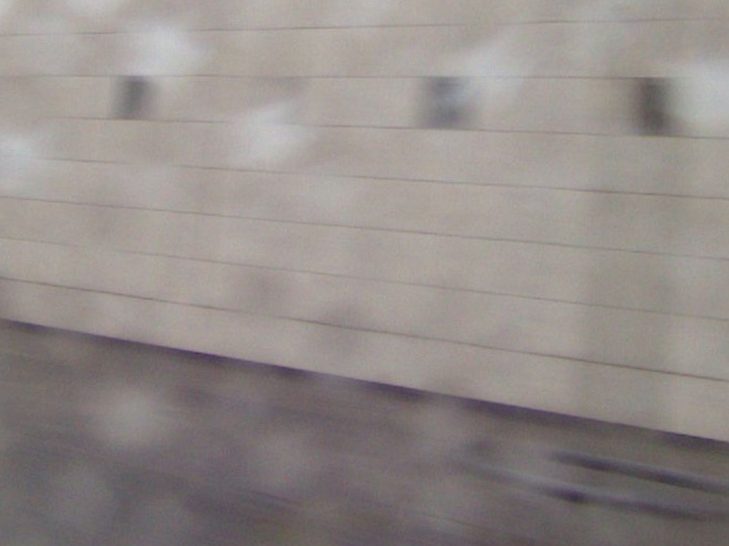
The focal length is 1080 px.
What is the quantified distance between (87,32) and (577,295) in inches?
322

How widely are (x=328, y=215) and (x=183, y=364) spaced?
8.77 ft

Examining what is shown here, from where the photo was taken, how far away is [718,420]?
1132 cm

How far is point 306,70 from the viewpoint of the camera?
45.5ft

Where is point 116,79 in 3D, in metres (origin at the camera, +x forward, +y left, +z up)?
(15.35, 3.59, 2.68)

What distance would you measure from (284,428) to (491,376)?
366cm

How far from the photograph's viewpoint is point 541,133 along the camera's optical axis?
487 inches

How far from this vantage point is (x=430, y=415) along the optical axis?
11.5 meters

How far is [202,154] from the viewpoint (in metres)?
14.5

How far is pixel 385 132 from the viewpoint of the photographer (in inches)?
524

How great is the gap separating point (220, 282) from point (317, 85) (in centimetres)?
281

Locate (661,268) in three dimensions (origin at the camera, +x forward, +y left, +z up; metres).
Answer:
(11.60, -3.10, 0.04)

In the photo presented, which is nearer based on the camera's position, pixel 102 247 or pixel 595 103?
pixel 595 103

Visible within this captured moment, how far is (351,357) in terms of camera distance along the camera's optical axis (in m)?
13.3

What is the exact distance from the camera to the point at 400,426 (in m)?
10.3

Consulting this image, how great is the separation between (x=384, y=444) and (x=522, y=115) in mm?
4814

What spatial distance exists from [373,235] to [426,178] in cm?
94

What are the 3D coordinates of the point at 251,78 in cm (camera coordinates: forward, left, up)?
(1422, 150, 248)

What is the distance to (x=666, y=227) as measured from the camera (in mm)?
11716

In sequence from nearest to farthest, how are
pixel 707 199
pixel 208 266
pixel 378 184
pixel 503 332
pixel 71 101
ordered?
pixel 707 199
pixel 503 332
pixel 378 184
pixel 208 266
pixel 71 101

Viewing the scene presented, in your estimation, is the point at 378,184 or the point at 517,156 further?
the point at 378,184

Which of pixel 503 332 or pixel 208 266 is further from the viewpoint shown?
pixel 208 266

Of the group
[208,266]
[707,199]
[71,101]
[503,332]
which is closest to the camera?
[707,199]
